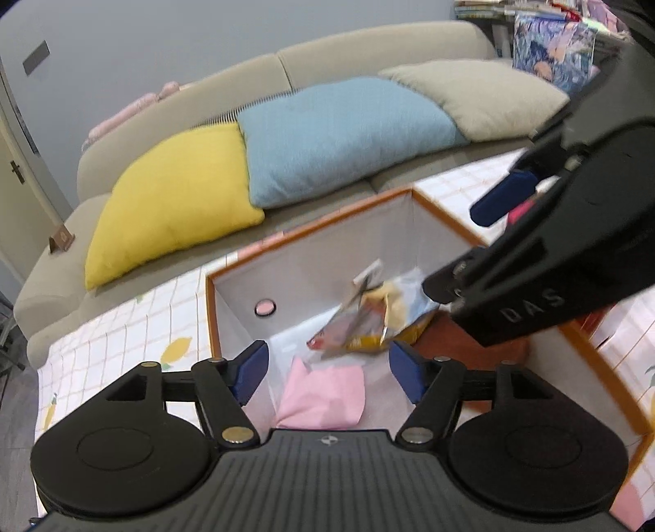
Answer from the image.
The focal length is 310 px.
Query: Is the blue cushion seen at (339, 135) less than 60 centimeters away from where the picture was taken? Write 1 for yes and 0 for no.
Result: 1
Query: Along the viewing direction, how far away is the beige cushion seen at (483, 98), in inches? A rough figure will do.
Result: 19 inches
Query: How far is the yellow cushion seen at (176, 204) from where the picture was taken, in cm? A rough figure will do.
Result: 47 centimeters
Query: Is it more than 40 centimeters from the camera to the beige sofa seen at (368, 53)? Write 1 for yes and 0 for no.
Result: 1
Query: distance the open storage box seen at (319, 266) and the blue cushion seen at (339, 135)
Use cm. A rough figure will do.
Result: 29 centimeters
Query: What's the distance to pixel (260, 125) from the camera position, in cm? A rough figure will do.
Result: 57 centimeters
